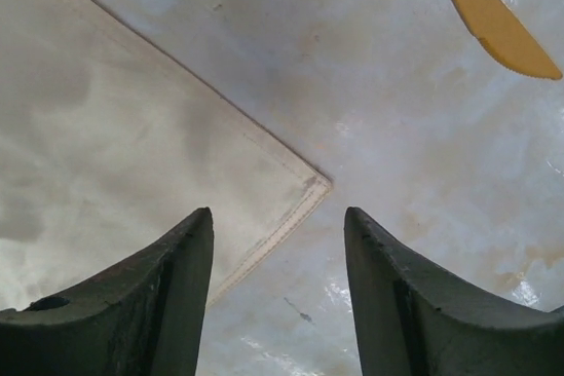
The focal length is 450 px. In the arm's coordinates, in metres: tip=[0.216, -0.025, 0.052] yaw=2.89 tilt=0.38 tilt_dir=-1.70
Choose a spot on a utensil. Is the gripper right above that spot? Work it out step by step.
Utensil: pixel (509, 43)
Where the gripper would land: (284, 152)
Offset right in the image ≈ 0.082 m
Offset up in the image ≈ 0.048 m
Image right, in the arm's axes = (cos(yaw), sin(yaw)) = (cos(2.89), sin(2.89)) = (-0.969, 0.249)
Image up, in the arm's axes = (-sin(yaw), cos(yaw)) = (-0.249, -0.969)
Move = offset right · image right + offset up · image up = 0.082 · (-0.969, 0.249) + 0.048 · (-0.249, -0.969) = (-0.091, -0.026) m
Target = tip + move = (0.216, -0.025) + (-0.091, -0.026) = (0.125, -0.051) m
Length of the move = √((-0.091)² + (-0.026)²) = 0.095 m
Lined up (within 0.02 m)? 0.095 ≥ 0.02, so no
